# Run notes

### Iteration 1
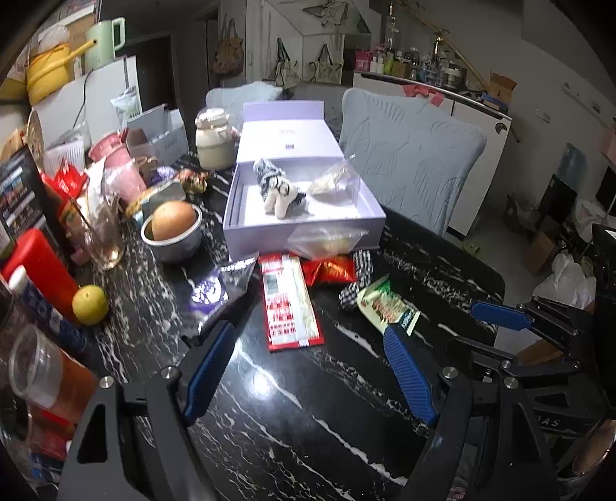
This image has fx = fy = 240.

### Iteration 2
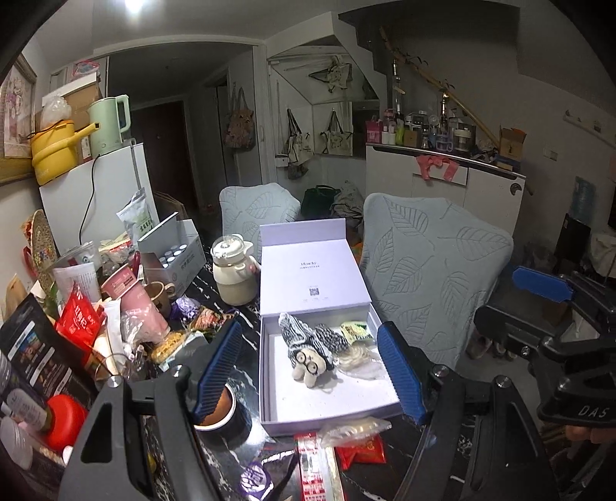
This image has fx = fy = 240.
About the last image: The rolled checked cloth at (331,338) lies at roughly 401 mm from the camera.
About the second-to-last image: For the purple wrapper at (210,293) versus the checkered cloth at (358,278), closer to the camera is the purple wrapper.
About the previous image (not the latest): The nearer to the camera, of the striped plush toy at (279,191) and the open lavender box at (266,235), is the open lavender box.
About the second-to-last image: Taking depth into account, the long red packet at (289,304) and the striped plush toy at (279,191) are 188 mm apart.
